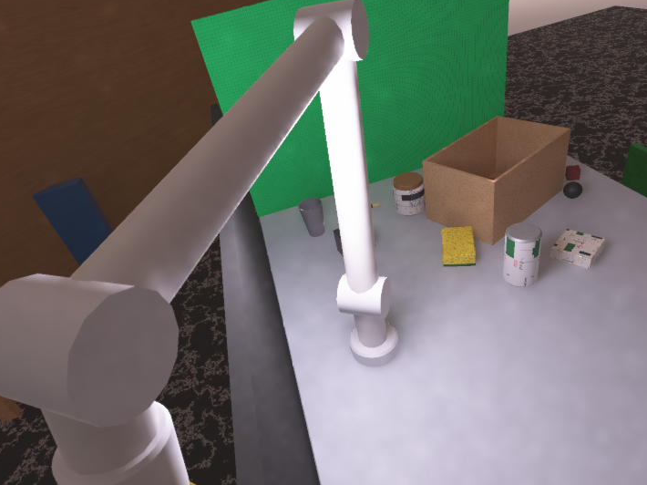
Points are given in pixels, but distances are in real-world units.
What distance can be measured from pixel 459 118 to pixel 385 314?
1017mm

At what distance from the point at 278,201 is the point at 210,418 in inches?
39.20

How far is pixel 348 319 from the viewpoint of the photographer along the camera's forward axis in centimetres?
91.9

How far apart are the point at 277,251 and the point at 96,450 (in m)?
0.946

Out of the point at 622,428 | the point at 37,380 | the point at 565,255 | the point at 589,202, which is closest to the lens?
the point at 37,380

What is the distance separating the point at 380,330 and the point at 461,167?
23.06 inches

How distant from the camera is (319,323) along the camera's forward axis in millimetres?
927

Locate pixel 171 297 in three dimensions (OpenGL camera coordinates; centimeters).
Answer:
(-9.7, -3.5, -27.5)

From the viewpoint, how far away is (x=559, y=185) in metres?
1.121

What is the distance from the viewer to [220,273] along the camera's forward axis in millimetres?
2645

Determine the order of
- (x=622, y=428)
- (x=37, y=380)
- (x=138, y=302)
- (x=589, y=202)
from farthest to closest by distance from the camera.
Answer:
(x=589, y=202) → (x=622, y=428) → (x=138, y=302) → (x=37, y=380)

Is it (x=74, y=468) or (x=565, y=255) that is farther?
(x=565, y=255)

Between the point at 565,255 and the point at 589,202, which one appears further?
the point at 589,202

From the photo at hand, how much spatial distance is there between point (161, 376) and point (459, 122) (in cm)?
148.4

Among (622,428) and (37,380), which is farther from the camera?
(622,428)

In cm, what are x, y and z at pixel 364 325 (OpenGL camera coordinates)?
(7.4, -14.9, -76.8)

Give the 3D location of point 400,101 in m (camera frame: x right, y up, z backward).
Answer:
(0.254, 0.464, -1.429)

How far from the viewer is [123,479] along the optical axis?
0.789 ft

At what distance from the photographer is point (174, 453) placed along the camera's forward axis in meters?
0.273

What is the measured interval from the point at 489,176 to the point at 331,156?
0.789 meters

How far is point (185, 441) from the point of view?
1756 mm

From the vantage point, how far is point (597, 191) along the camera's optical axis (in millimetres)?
1101

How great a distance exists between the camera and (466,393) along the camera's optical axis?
2.386 feet
